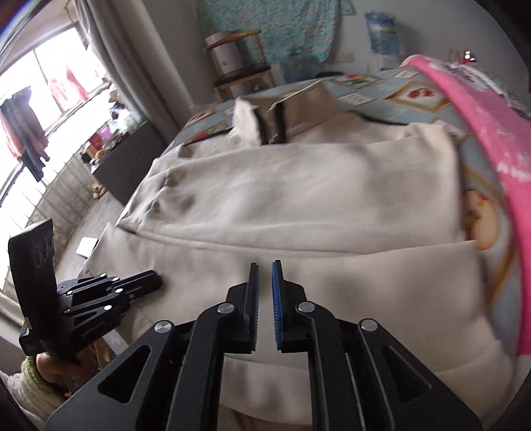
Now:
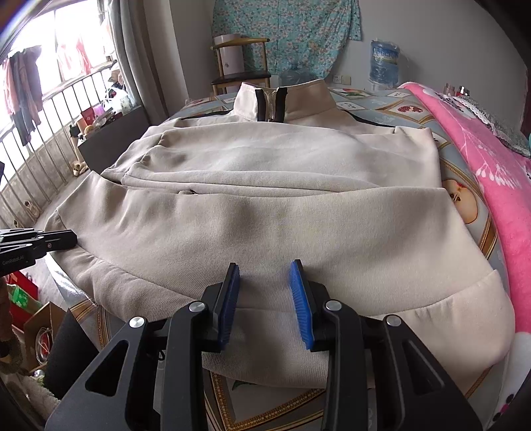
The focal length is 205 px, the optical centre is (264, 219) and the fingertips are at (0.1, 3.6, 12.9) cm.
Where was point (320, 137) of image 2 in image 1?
[327, 160]
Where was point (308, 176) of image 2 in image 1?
[314, 231]
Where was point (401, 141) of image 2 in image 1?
[416, 148]
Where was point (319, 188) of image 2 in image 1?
[326, 249]
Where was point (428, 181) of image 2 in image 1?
[447, 206]
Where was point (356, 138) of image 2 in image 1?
[367, 151]
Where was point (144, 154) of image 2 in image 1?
[153, 200]
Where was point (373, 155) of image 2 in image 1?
[386, 179]
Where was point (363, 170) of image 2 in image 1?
[376, 204]
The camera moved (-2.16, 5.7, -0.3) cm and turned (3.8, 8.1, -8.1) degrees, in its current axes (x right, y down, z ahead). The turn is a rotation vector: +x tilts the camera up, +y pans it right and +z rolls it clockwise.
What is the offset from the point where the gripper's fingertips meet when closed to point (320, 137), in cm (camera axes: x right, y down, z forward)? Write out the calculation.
Match in image 1: (327, 160)
Lens distortion: too large to triangulate
Depth ≈ 23.3 cm
Right of the camera ≈ 7.0 cm
Down from the camera ≈ -10.1 cm
From the fingertips = (right, down, depth) - fingertips = (7.0, -10.1, 23.3) - (0.1, 3.6, 12.9) = (6.9, -13.7, 10.4) cm
Is that point where the fingertips would close? no
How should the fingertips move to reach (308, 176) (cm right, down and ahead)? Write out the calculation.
Match in image 1: (314, 231)
Lens distortion: small
Without the rotation = (314, 231) rotated by (-3.8, -8.1, 8.1) degrees = (281, 249)
Disparity in y = 249 - 176 = 73 px
Pixels from centre = 249 - 219 = 30 px
Depth = (focal length · move down - pixels from centre · move ahead) / disparity = (205 · 5.7 - 30 · (-0.3)) / 73 = (1168.5 - (-9)) / 73 = 1177.5 / 73 = 16.1 cm
Right of the camera ≈ 3.6 cm
Down from the camera ≈ -3.5 cm
From the fingertips = (right, down, depth) - fingertips = (3.6, -3.5, 16.1) - (0.1, 3.6, 12.9) = (3.5, -7.1, 3.2) cm
Is that point where the fingertips would close? no
